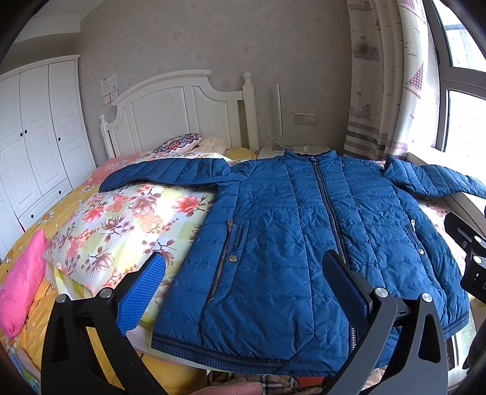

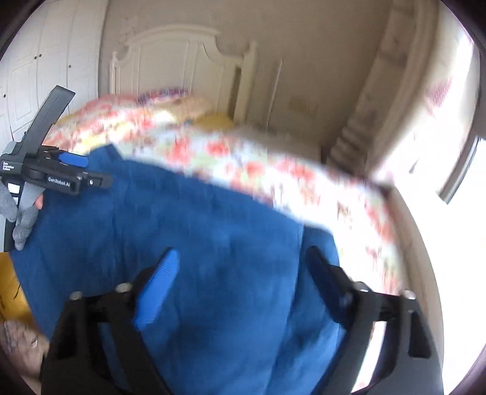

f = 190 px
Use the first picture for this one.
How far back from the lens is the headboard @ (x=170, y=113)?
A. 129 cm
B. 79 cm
A. 129 cm
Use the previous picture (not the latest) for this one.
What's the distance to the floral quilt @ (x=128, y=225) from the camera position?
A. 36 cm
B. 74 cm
A. 36 cm
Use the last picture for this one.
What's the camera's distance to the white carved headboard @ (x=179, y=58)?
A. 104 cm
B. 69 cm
A. 104 cm
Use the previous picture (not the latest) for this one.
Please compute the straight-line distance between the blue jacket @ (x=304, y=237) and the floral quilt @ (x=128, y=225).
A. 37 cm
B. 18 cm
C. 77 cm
A. 37 cm
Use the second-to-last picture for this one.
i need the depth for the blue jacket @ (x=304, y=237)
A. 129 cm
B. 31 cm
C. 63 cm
B. 31 cm
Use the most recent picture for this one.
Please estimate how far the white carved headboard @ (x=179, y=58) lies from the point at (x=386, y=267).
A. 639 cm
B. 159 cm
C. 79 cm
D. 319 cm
B. 159 cm
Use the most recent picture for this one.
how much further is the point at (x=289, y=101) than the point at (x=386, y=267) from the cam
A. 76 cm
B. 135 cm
A. 76 cm
